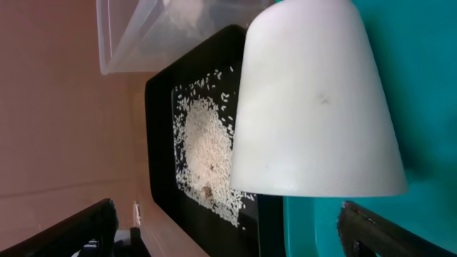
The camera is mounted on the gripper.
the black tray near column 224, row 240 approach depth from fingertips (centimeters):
9.7
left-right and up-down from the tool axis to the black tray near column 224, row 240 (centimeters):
0.2 left, 13.4 down
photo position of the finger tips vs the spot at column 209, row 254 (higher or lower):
higher
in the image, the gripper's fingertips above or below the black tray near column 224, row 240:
above
